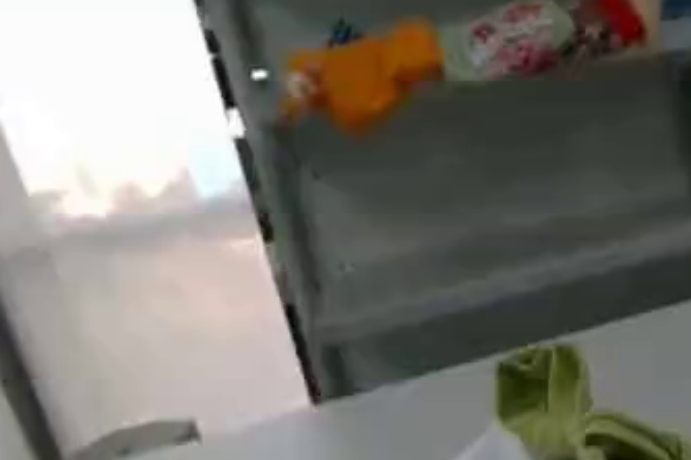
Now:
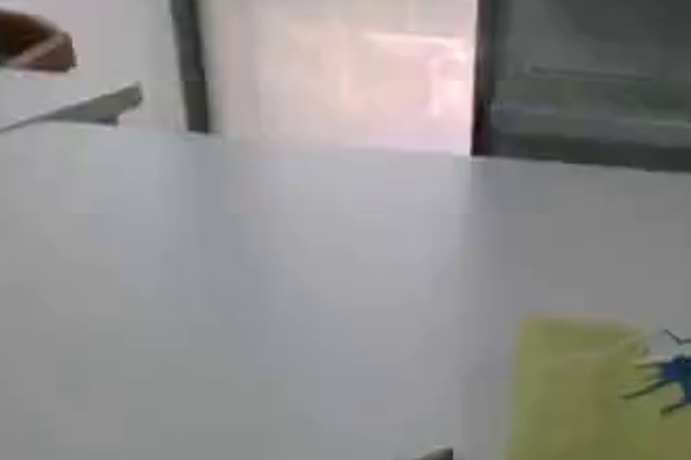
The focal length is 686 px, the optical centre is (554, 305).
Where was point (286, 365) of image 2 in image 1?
out of view
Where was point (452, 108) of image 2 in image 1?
hidden
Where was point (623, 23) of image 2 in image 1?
[425, 200]
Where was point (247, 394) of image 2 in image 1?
out of view
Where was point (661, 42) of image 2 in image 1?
[465, 204]
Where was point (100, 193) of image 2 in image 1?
out of view
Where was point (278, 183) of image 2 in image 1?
out of view
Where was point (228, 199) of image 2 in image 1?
out of view
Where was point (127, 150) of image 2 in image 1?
out of view
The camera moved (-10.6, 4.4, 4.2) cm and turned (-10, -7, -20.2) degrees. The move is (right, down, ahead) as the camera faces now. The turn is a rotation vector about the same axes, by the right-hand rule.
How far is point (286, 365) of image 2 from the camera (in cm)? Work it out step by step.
Same point in image 1: out of view, so can't triangulate
Depth by eye ~ 27.4 cm
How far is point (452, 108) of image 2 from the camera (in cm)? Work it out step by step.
Same point in image 1: hidden, so can't triangulate
Depth by eye ~ 162.4 cm
